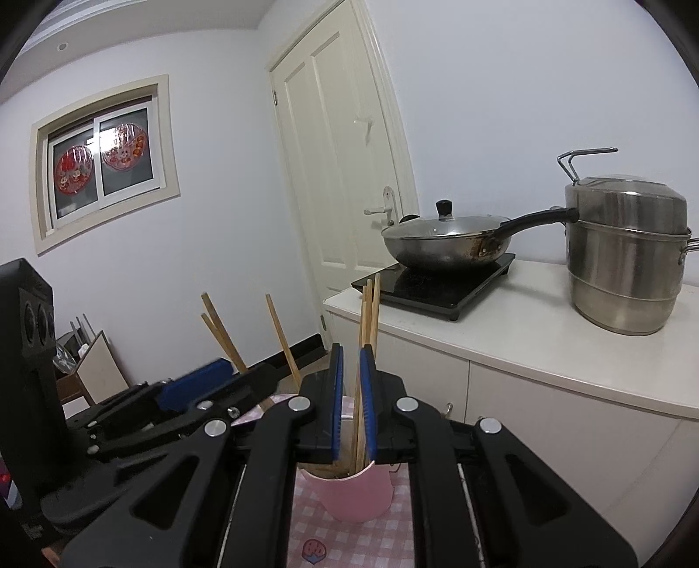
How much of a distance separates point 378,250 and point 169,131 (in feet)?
4.60

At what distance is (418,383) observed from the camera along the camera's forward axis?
0.48m

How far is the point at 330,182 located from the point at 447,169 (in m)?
0.66

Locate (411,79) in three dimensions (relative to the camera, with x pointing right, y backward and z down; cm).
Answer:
(22.2, -72.1, -71.6)

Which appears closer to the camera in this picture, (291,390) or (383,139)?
(383,139)

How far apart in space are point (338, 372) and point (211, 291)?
158.7 cm

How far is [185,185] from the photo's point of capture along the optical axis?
1.27 m

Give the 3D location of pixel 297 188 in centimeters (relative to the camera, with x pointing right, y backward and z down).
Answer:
(-30.3, -153.9, -58.1)

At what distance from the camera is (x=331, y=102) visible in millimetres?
1054

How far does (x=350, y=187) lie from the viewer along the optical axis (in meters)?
1.19

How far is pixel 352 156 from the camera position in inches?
43.02

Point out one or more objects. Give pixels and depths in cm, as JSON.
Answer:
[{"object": "chopsticks", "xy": [369, 315], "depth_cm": 23.6}]

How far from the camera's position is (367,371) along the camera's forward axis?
0.10 meters

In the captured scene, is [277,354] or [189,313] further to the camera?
[277,354]

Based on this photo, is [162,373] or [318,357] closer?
[162,373]

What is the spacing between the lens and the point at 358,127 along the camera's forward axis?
39.34 inches

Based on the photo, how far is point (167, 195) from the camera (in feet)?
4.01

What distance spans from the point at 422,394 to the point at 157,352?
5.021 ft
